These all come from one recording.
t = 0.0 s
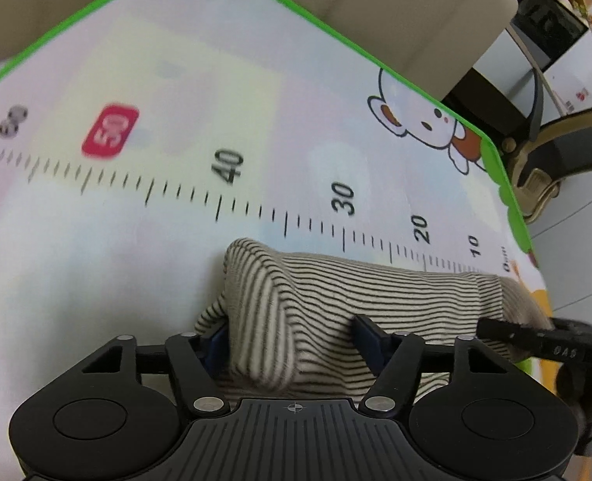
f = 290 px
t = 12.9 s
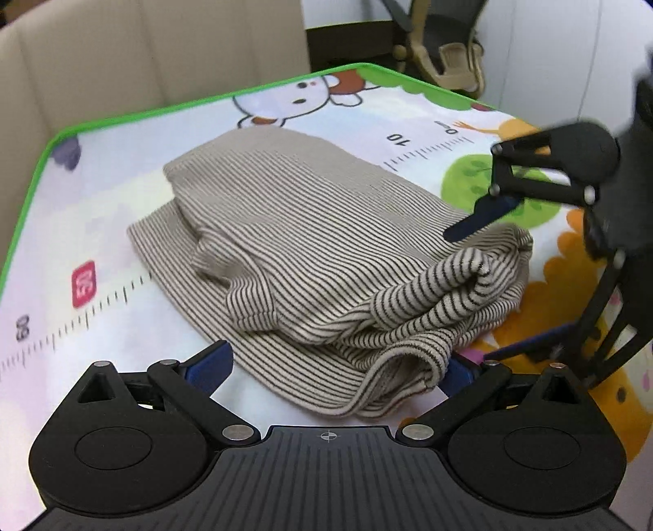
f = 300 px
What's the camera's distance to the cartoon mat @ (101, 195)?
31.3 centimetres
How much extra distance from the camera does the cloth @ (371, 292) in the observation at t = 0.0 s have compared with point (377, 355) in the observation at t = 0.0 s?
4.7 centimetres
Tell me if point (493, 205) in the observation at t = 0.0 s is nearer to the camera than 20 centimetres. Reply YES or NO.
NO
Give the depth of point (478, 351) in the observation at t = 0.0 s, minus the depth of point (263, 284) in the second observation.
-11.5 centimetres
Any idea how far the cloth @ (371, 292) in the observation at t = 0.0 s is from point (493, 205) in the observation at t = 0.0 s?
41.2 centimetres
